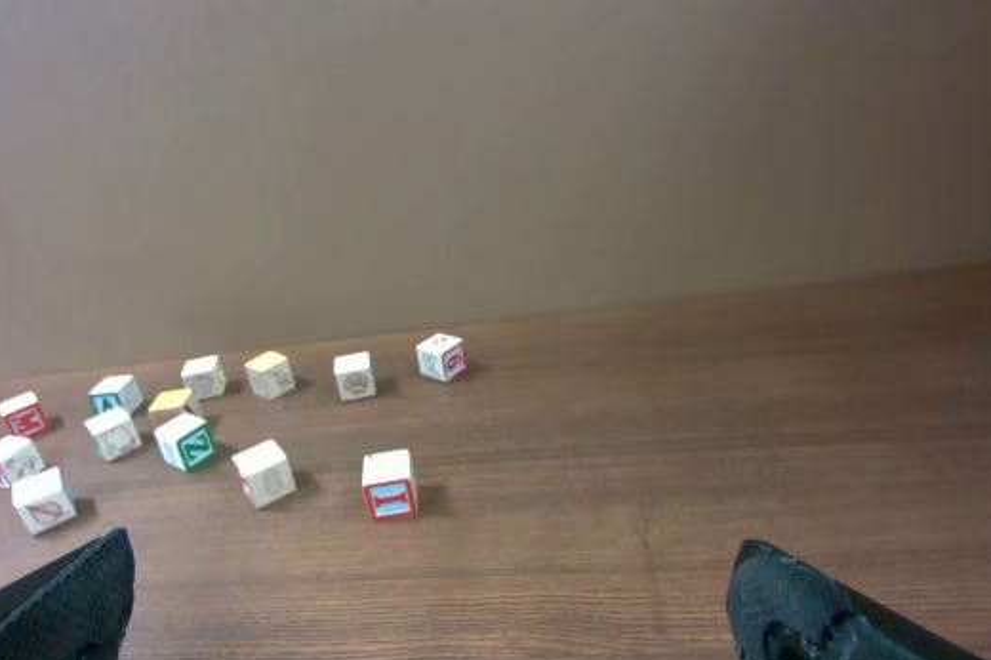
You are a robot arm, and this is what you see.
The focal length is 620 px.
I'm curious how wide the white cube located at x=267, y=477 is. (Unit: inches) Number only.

1.2

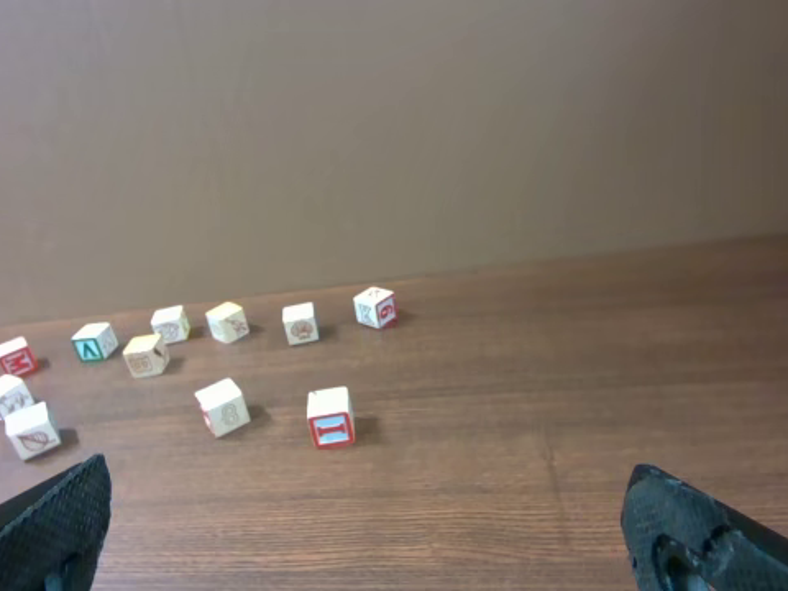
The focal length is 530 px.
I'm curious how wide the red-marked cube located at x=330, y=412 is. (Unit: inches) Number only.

1.2

